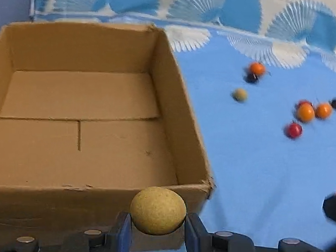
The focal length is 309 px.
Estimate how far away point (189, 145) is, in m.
0.375
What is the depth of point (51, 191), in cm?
26.9
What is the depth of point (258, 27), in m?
0.818
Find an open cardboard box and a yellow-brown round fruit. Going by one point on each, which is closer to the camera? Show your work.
Open cardboard box: pixel (68, 204), depth ≈ 28.7 cm
Yellow-brown round fruit: pixel (157, 210), depth ≈ 14.2 cm
Comparison: 14.2 < 28.7
Answer: yellow-brown round fruit
